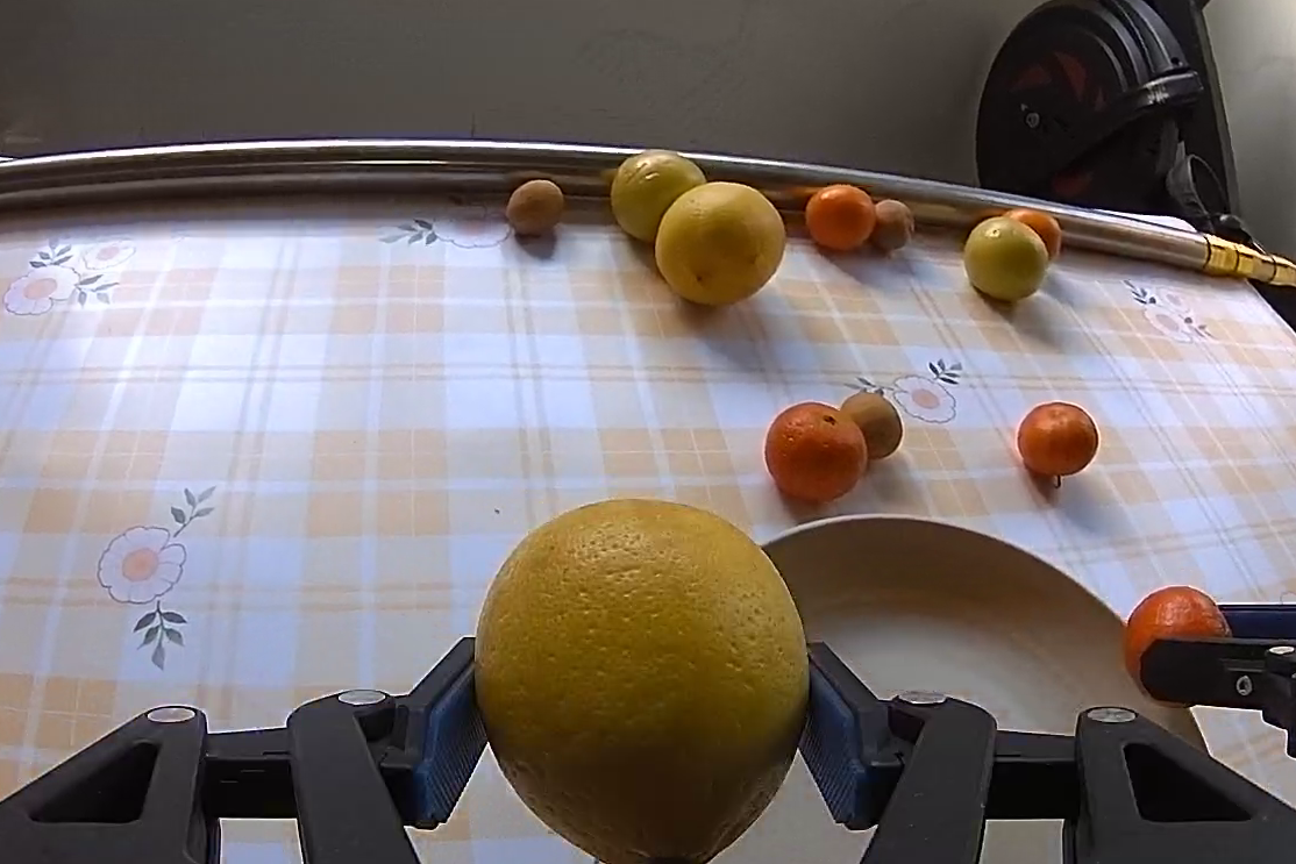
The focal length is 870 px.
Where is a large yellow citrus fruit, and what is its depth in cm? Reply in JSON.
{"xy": [639, 640], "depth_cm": 11.1}
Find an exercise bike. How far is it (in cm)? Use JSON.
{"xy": [1104, 104], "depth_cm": 110.0}
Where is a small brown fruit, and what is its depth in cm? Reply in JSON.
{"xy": [871, 408], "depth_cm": 33.2}
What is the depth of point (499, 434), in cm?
31.9
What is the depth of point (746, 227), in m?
0.363
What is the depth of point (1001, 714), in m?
0.265
